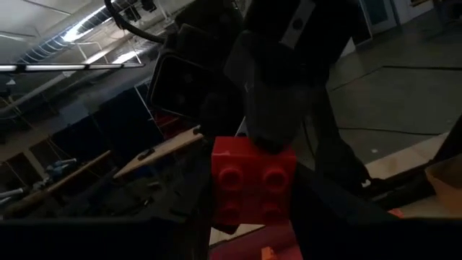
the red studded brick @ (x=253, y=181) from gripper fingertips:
20 millimetres
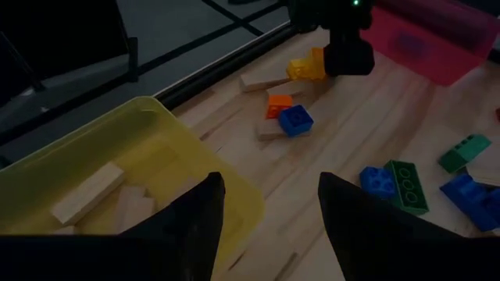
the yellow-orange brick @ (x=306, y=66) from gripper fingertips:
326 millimetres
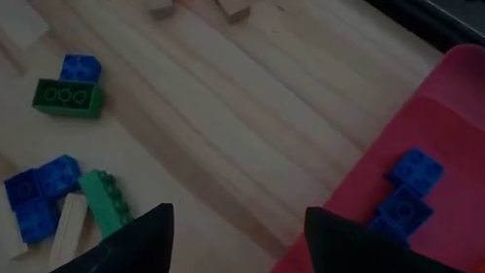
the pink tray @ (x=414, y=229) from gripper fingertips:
212 millimetres
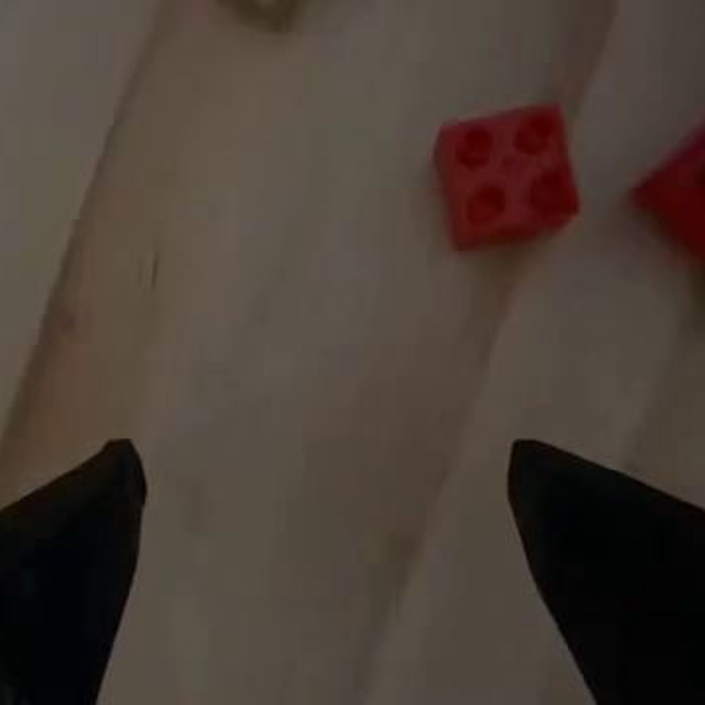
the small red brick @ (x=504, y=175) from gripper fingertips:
106 millimetres
